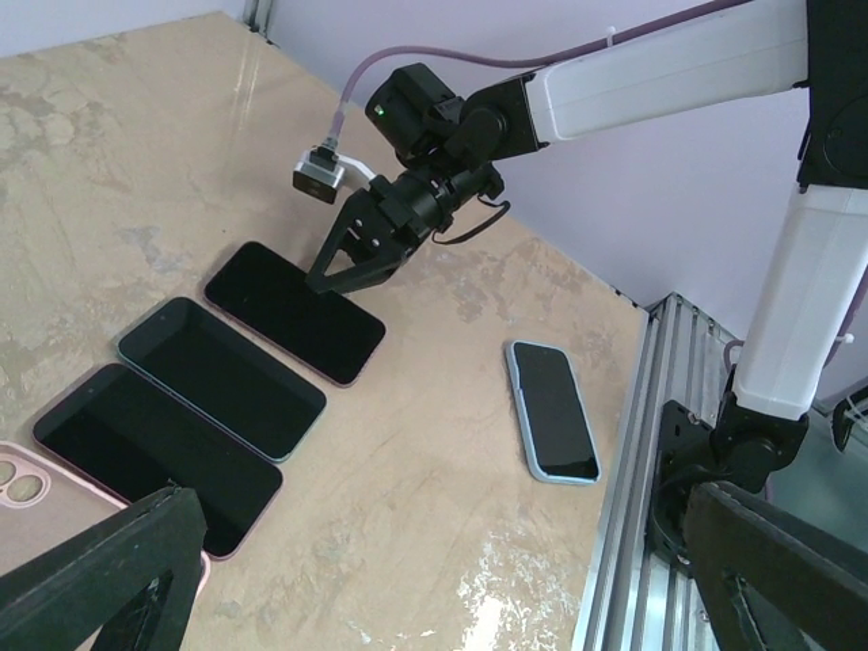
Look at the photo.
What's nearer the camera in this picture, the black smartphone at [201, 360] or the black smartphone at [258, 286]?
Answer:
The black smartphone at [201, 360].
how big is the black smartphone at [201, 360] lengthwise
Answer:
146 millimeters.
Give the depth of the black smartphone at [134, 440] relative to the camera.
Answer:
340 millimeters.
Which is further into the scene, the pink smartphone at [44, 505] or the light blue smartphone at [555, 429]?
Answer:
The light blue smartphone.
